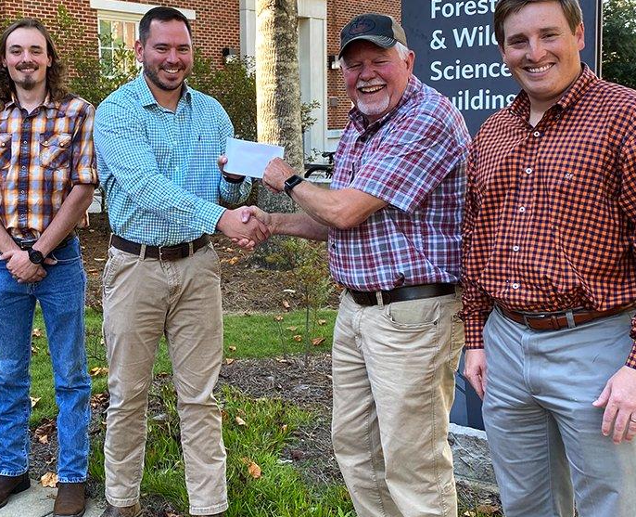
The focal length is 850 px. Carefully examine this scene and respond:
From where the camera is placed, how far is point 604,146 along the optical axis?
7.54 feet

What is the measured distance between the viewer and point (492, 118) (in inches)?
106

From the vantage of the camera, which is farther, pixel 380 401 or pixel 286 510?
pixel 286 510

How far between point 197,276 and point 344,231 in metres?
0.82

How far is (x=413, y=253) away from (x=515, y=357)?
0.52 metres

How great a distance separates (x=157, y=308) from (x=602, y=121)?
6.22ft

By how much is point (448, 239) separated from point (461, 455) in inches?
63.9

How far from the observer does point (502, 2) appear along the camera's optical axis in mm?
2450

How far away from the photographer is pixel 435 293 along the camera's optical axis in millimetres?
2837

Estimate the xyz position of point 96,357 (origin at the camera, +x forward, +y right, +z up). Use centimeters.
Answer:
(598, -159, -71)

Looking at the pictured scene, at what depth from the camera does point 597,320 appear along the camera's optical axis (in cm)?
236

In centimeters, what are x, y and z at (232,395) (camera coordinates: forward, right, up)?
(516, -53, -83)

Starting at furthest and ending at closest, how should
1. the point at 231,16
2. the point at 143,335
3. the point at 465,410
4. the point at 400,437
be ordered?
1. the point at 231,16
2. the point at 465,410
3. the point at 143,335
4. the point at 400,437

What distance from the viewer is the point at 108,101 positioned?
341cm

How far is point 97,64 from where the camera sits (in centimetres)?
1158

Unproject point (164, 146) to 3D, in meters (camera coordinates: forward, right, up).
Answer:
(3.42, -0.63, 0.46)

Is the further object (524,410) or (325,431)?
(325,431)

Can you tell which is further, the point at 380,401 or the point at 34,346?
the point at 34,346

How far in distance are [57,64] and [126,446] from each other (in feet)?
5.68

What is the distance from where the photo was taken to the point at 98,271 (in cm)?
914

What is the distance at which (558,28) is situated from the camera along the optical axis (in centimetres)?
238

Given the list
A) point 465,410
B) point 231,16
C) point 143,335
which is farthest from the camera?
point 231,16

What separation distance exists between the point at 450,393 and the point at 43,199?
1927 mm
